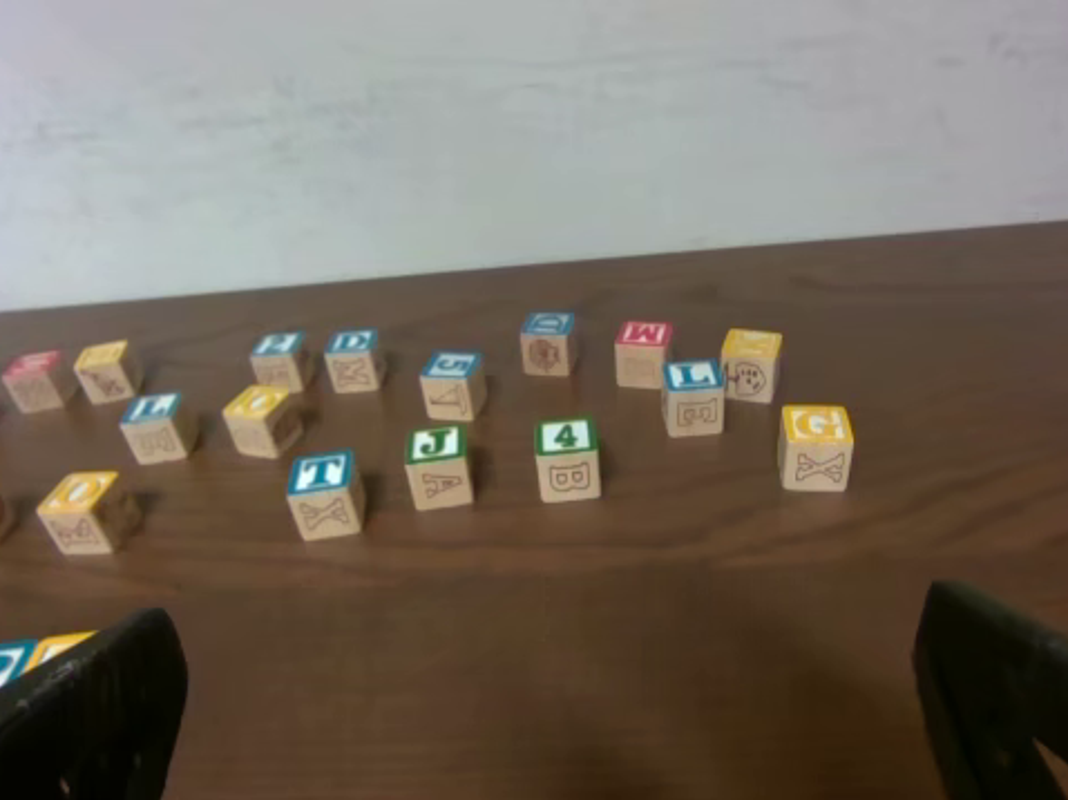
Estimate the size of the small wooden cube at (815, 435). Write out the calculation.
Actual span ~ 4.1 cm
Endpoints: (815, 405), (815, 490)
Apparent span = 490 - 405 = 85 px
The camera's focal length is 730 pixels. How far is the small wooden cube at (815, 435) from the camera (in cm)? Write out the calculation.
Distance = focal length * actual span / apparent span = 730 * 4.1 / 85 = 35.2 cm
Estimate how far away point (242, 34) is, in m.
0.53
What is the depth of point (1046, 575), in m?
0.29
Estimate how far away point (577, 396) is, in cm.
44.1
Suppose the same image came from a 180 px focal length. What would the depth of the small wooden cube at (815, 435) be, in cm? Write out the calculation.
Distance = focal length * actual span / apparent span = 180 * 4.1 / 85 = 8.7 cm
